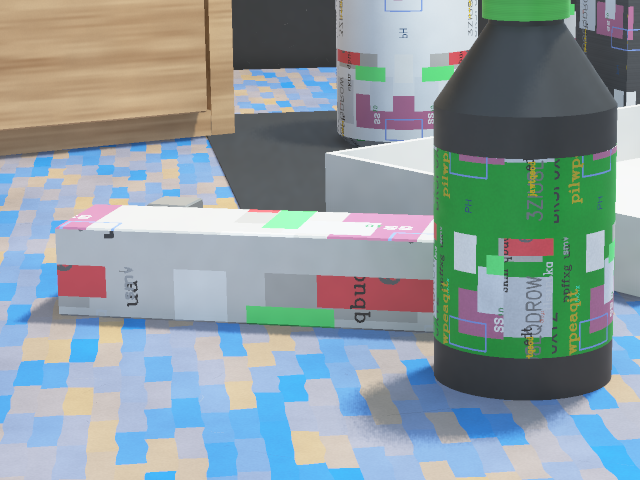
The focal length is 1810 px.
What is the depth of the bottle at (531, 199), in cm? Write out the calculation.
Real size ≈ 6.2 cm
Opposite edges: (433, 198), (615, 201)
Apparent size = sqrt((615 - 433)^2 + (201 - 198)^2) = 182 px
Distance from the camera = focal length * real size / apparent size = 1810 * 6.2 / 182 = 61.7 cm
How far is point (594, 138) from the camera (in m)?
0.61
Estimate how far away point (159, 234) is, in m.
0.72
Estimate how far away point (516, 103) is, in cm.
59.9
